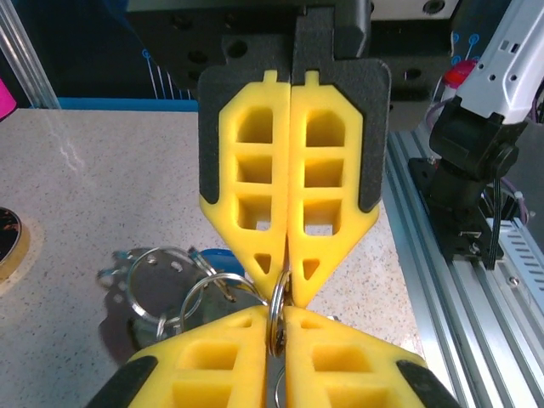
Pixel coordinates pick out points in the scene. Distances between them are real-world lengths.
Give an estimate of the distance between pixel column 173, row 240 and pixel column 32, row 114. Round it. 19 inches
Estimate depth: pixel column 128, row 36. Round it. 25 inches
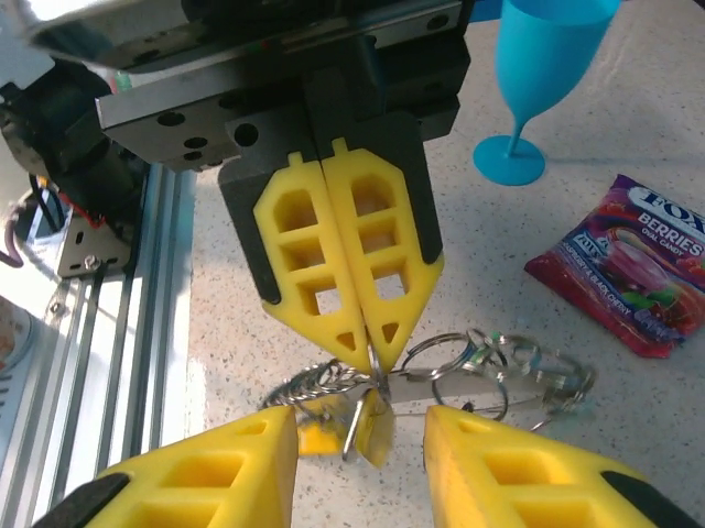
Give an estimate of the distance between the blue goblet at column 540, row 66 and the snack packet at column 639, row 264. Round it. 7 inches
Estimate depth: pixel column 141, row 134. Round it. 4 inches
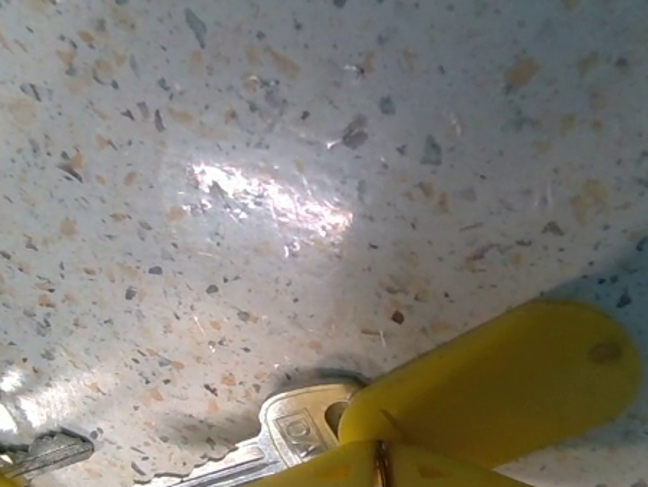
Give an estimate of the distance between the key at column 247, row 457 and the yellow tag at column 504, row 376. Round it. 2 inches
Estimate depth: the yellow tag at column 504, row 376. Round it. 3 inches
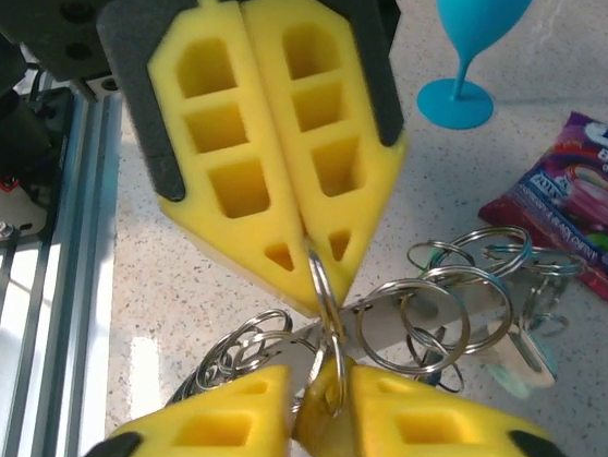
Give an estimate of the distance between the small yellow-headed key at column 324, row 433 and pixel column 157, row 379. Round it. 9 inches
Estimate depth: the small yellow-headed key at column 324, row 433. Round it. 4 inches
